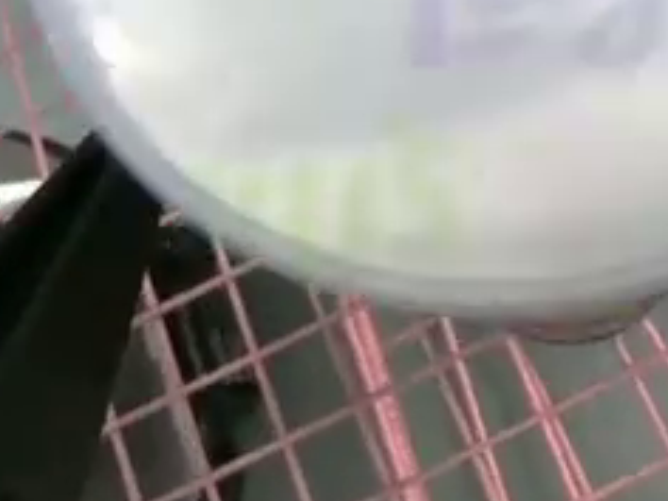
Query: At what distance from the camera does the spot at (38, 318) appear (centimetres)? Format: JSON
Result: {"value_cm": 9.1}
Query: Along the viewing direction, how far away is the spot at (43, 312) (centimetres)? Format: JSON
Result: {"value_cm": 9.2}
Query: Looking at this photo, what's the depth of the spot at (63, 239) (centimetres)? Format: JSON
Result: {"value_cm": 10.3}
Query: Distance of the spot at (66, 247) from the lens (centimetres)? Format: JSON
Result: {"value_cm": 9.8}
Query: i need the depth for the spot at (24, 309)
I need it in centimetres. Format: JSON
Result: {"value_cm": 9.7}
